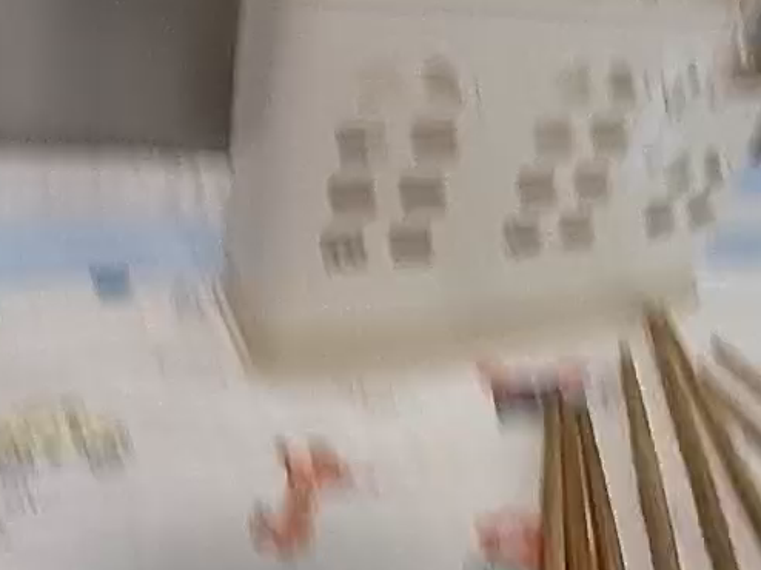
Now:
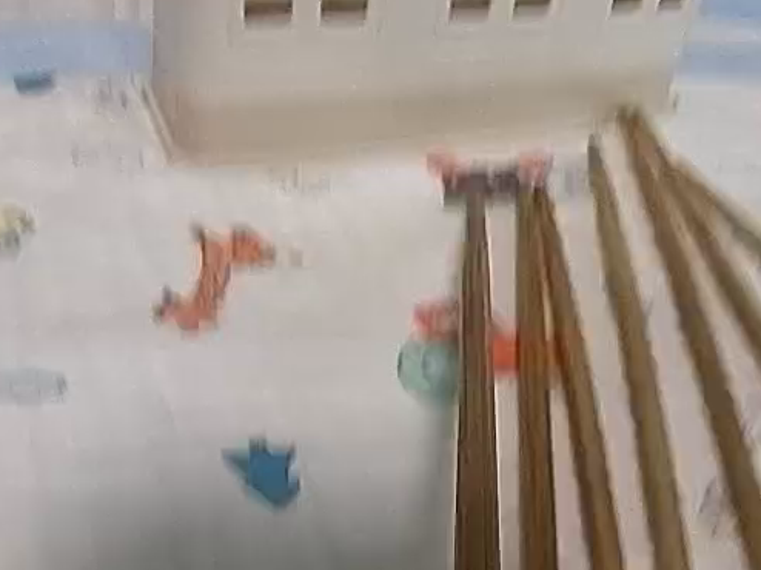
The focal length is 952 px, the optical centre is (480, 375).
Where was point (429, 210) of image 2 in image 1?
[486, 433]
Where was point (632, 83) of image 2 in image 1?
[658, 284]
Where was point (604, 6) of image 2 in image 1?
[641, 233]
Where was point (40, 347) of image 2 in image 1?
[152, 565]
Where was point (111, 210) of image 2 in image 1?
[200, 426]
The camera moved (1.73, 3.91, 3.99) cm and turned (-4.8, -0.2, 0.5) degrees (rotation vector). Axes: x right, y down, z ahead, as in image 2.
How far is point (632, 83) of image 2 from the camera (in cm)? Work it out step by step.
Same point in image 1: (658, 284)
Lens distortion: too large to triangulate
Depth by eye ≈ 33.2 cm
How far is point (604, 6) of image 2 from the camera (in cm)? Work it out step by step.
Same point in image 1: (641, 233)
Lens distortion: too large to triangulate
Depth by eye ≈ 29.6 cm
